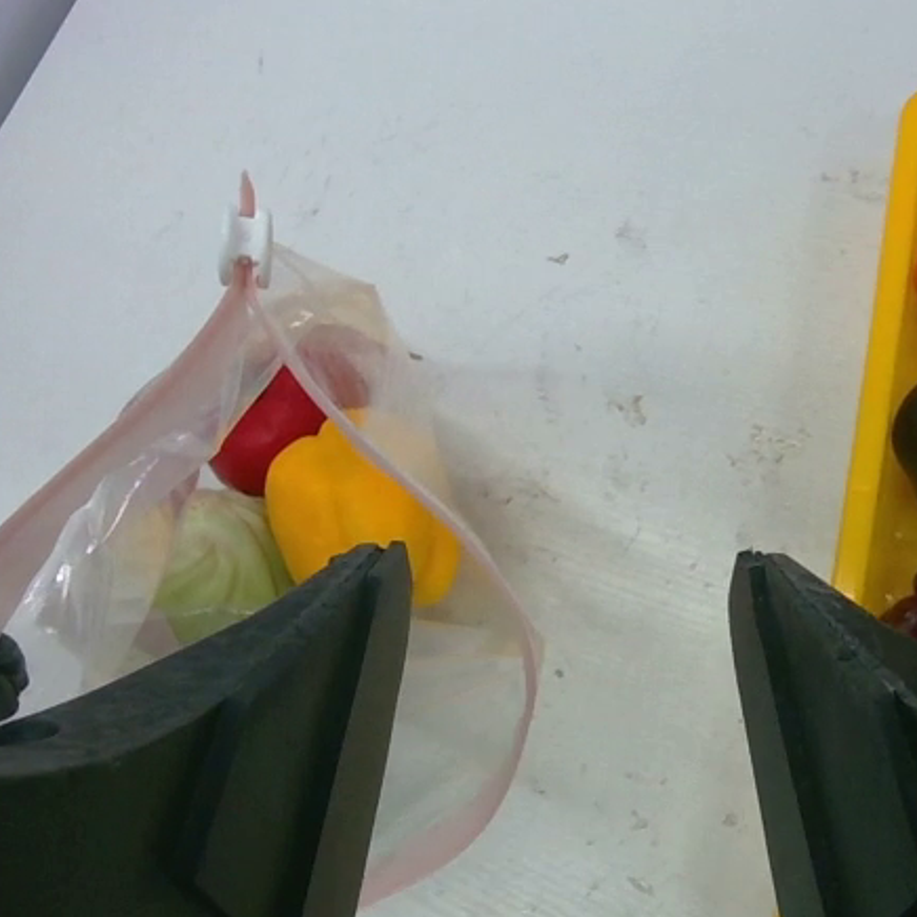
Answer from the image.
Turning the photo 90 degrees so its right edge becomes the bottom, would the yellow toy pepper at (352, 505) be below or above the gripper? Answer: above
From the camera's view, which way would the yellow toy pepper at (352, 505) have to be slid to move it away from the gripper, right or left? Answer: left
